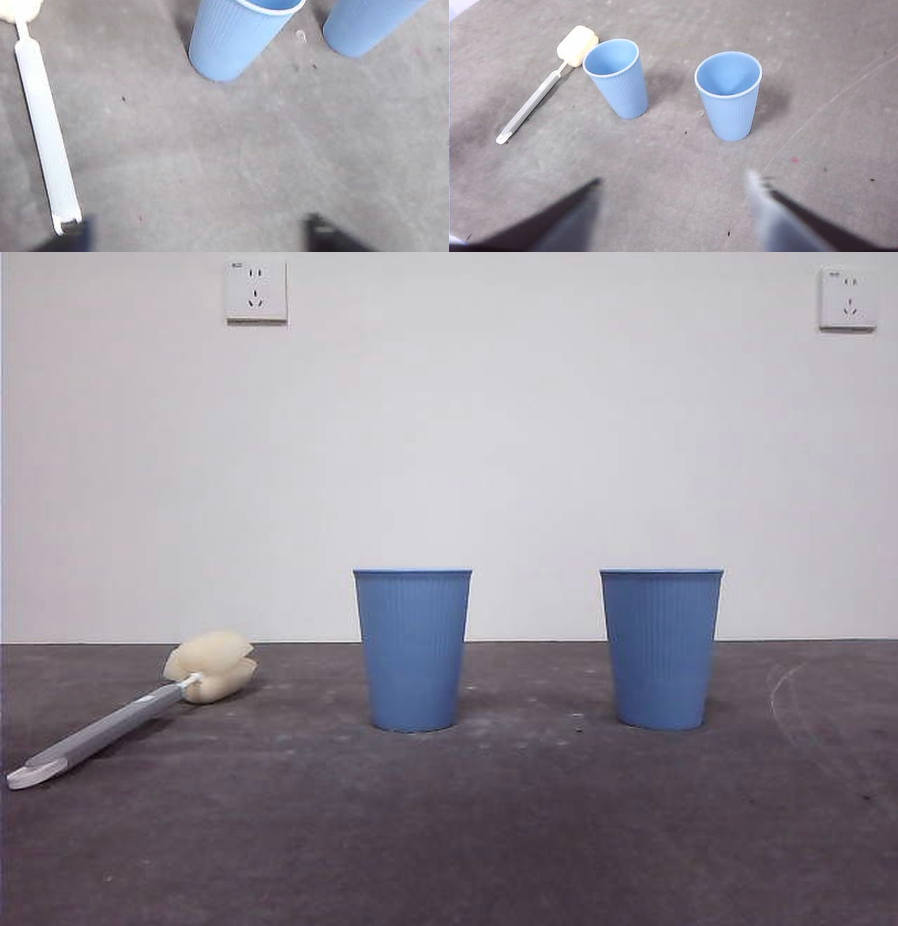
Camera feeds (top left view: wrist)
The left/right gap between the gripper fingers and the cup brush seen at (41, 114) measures 4.6 inches to the left.
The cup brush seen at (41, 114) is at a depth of 14.8 inches.
